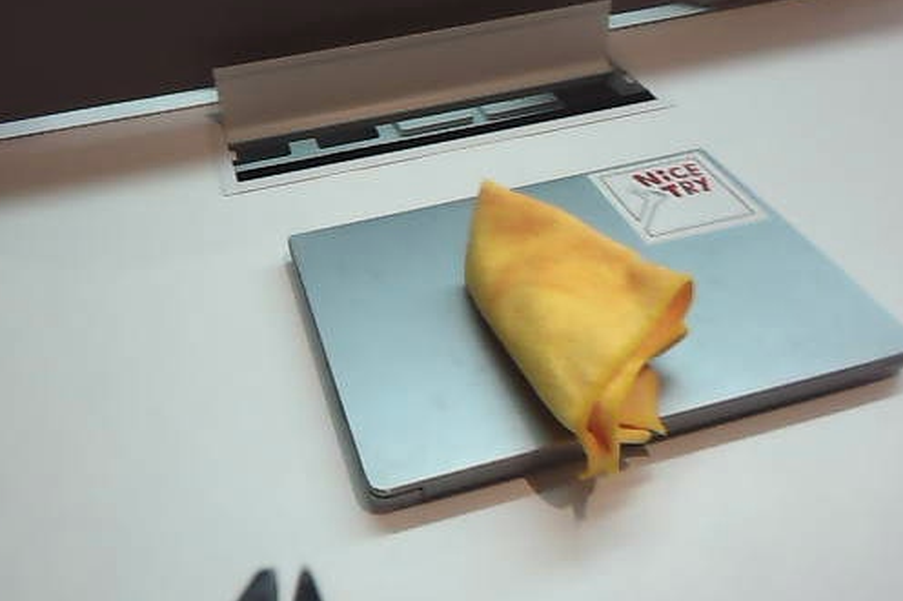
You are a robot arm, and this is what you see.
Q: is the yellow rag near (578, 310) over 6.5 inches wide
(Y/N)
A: N.
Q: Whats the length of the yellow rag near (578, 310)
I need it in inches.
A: Roughly 5.6 inches.
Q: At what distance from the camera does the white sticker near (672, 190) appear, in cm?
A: Close to 58.8 centimeters.
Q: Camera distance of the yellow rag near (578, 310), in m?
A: The depth is 0.425 meters.
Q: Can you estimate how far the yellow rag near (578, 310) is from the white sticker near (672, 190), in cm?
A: Straight line: 21.0 centimeters.
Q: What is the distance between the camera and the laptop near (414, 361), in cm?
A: The camera is 47.6 centimeters from the laptop near (414, 361).
